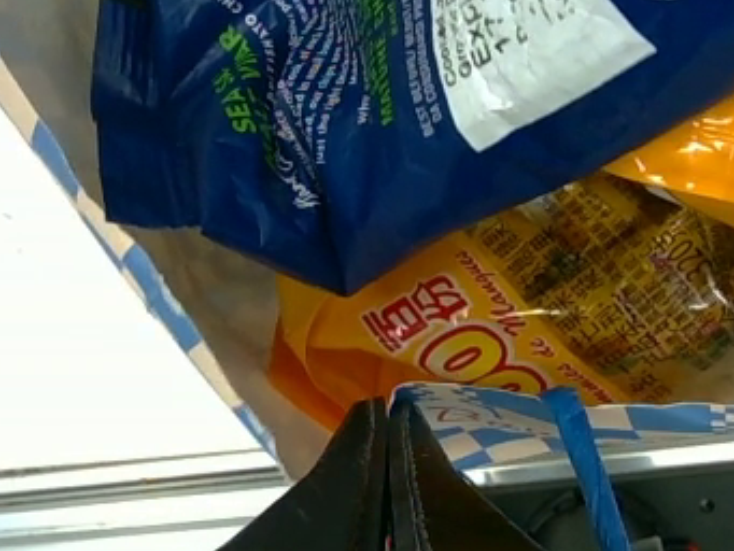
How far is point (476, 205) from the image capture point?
0.369 ft

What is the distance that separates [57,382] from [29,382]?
1.5 centimetres

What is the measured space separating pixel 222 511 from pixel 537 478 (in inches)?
6.16

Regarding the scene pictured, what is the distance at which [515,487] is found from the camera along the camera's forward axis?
0.38 metres

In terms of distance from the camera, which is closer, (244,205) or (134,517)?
(244,205)

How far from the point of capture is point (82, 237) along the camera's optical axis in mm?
409

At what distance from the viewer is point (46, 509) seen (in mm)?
440

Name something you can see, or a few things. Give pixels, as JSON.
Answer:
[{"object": "blue cord handle", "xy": [590, 483]}, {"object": "paper bag", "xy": [491, 416]}]

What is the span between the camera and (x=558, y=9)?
9.6 cm

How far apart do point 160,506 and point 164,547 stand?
22mm

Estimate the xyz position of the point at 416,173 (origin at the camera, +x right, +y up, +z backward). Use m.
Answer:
(0.007, 0.013, -0.112)

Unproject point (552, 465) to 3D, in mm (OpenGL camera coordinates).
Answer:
(84, -87, -379)

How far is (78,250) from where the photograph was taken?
1.346 ft

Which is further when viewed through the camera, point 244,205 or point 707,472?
point 707,472

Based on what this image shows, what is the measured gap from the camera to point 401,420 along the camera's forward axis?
13.2 cm

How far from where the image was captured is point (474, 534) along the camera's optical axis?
85mm

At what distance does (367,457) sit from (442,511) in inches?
0.85

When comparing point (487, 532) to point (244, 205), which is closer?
point (487, 532)
